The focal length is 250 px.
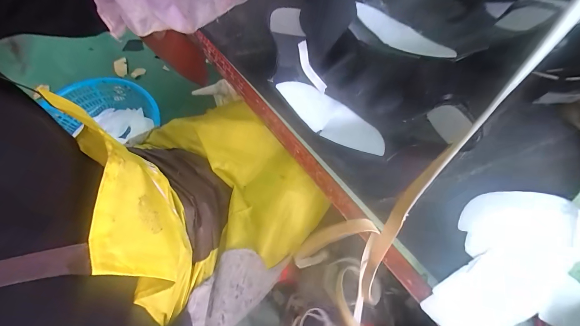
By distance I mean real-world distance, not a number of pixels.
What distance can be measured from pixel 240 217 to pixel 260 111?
0.567ft

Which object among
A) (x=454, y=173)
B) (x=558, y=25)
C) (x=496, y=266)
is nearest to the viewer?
(x=558, y=25)

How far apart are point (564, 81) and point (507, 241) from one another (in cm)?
21.5

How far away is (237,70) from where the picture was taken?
414 millimetres

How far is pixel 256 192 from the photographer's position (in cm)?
41.1

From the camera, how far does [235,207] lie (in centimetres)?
39.3

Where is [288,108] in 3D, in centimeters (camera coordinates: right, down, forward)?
(-0.2, -7.5, 34.7)

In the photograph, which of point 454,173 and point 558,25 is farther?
point 454,173

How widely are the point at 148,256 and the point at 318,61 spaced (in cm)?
31.7

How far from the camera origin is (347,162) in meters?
0.332

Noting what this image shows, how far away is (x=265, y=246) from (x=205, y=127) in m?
0.221

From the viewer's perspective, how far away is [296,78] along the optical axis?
1.175ft

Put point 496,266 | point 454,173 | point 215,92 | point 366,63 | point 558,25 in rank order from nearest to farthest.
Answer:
point 558,25
point 496,266
point 454,173
point 366,63
point 215,92

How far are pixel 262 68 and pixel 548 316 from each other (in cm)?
46.3

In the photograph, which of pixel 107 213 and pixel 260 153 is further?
pixel 260 153

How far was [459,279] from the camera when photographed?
284mm

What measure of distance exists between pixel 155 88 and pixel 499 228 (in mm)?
1509

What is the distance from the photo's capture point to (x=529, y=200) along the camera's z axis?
0.313 metres

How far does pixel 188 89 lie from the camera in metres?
1.364

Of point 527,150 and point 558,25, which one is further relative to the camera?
point 527,150

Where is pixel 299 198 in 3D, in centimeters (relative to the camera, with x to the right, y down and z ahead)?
(1.4, 5.5, 39.6)

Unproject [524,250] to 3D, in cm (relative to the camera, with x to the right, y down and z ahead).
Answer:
(27.3, 10.3, 29.4)

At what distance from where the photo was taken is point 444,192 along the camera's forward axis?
12.48 inches
